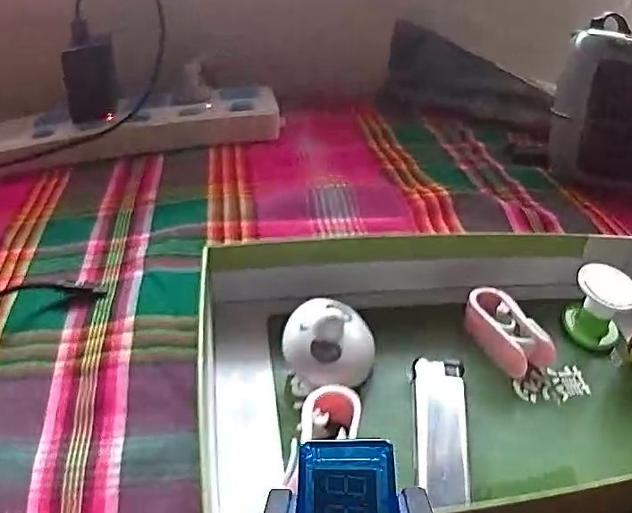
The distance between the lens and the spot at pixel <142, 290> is 0.28 metres.
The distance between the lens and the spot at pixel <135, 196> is 0.37 metres.
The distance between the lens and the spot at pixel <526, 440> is 0.21 metres.
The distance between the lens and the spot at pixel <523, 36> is 0.53 metres.
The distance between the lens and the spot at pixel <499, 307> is 0.25 metres.
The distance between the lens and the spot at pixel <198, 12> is 0.48 metres.
